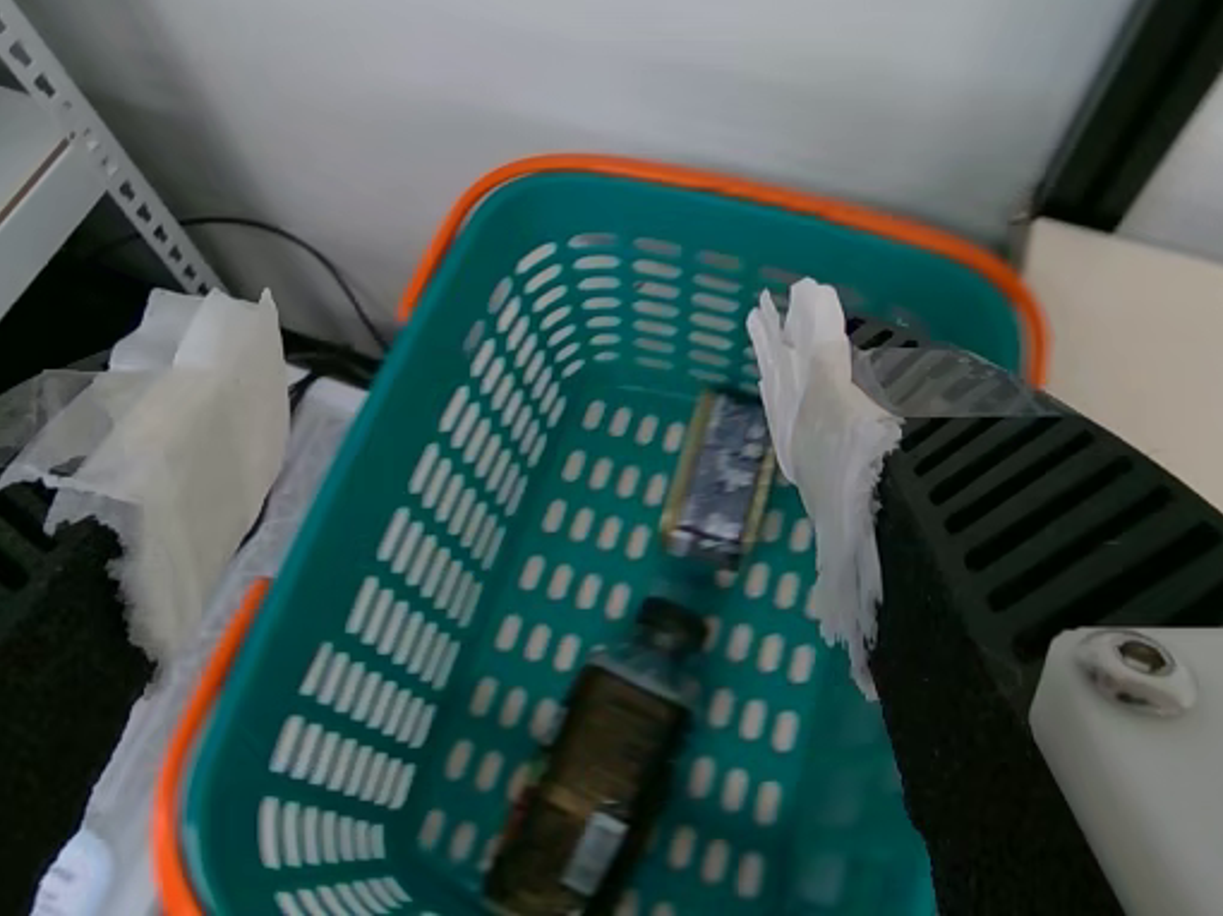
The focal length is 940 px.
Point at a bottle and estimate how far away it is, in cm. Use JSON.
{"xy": [576, 830], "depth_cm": 43.2}
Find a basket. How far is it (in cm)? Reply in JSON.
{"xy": [476, 545], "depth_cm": 51.9}
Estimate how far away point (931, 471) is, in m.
0.09
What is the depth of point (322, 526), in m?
0.38
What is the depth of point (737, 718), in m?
0.52
